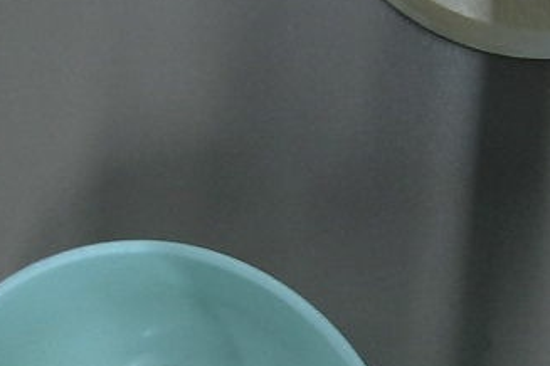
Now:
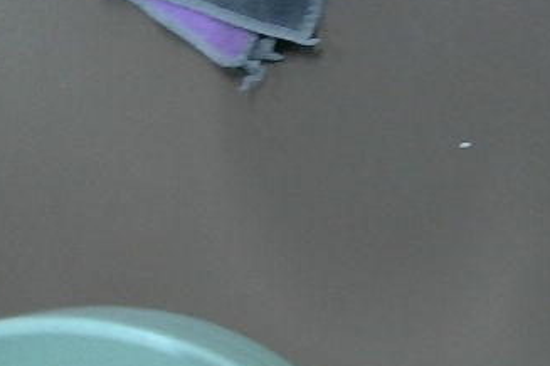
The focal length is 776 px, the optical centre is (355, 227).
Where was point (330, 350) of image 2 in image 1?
out of view
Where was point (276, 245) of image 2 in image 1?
out of view
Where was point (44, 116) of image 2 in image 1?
out of view
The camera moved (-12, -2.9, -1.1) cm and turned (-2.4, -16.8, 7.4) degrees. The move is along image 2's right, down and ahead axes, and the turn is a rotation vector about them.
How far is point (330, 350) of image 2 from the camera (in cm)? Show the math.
Match in image 1: out of view, so can't triangulate
Depth ≈ 33.8 cm
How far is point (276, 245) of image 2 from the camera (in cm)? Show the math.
Match in image 1: out of view, so can't triangulate
Depth ≈ 34.7 cm
